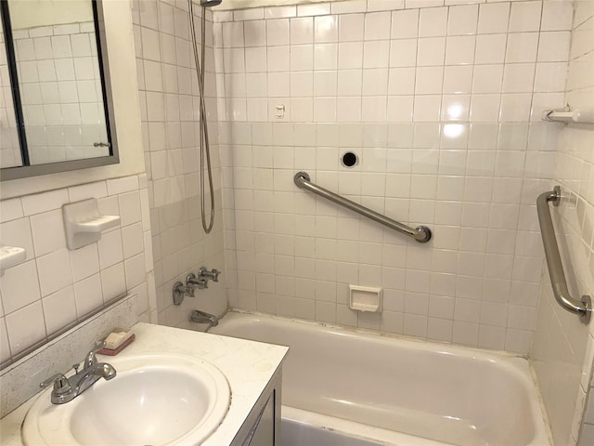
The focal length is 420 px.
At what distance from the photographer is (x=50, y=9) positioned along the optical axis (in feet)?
3.20

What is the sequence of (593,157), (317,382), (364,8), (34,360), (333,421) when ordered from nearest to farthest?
(34,360), (593,157), (333,421), (364,8), (317,382)

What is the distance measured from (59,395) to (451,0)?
175 centimetres

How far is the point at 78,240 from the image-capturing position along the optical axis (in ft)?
3.44

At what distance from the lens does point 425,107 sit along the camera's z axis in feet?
5.58

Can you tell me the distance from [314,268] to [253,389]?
1090mm

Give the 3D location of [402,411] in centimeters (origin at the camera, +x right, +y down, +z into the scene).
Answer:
(47, 83, 188)

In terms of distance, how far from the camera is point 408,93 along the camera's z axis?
5.61 feet

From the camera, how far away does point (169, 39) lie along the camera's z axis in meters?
1.54

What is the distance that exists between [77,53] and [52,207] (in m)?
0.39

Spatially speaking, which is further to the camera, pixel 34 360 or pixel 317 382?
pixel 317 382

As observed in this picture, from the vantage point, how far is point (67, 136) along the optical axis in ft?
3.39

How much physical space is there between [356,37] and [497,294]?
3.98 ft

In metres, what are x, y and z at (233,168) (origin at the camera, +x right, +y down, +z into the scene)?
(-0.30, -0.26, 2.01)

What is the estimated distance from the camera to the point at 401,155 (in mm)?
1771

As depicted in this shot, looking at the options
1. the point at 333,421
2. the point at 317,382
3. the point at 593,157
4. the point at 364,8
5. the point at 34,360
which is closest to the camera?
the point at 34,360

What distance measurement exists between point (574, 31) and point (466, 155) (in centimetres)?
54

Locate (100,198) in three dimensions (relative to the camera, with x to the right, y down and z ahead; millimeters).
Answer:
(-522, -65, 1129)

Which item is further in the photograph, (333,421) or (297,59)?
(297,59)

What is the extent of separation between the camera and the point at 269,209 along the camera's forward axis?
79.1 inches

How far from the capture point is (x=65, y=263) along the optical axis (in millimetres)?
1025

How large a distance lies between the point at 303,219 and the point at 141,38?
0.99 metres
